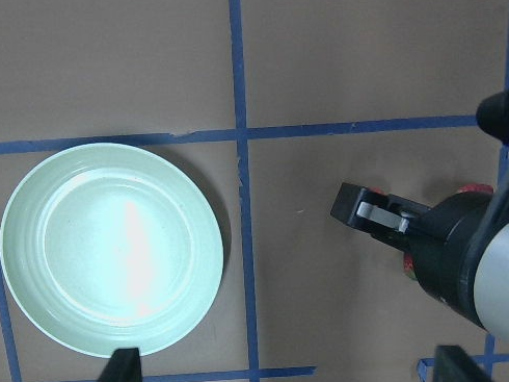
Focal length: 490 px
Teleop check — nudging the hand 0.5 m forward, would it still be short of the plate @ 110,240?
Nope
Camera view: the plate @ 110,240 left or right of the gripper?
Left
